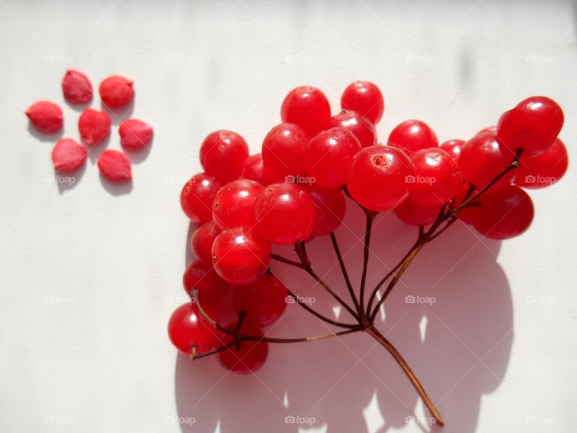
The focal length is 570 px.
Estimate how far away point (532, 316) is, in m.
0.10
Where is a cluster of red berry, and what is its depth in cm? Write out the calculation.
Location: (318, 205)
Endpoints: (186, 271), (562, 118)
Size in the image = √((562 - 186)² + (271 - 118)²) = 406 px
Actual size ≈ 6.3 cm
Depth = focal length · actual size / size in the image = 570 · 6.3 / 406 = 8.8 cm
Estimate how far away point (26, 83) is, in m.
0.11
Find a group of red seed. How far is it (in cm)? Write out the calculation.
Location: (92, 125)
Endpoints: (40, 100), (136, 150)
Size in the image = √((136 - 40)² + (150 - 100)²) = 108 px
Actual size ≈ 2.0 cm
Depth = focal length · actual size / size in the image = 570 · 2.0 / 108 = 10.6 cm
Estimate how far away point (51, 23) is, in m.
0.11
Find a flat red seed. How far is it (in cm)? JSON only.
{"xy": [45, 116], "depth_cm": 10.9}
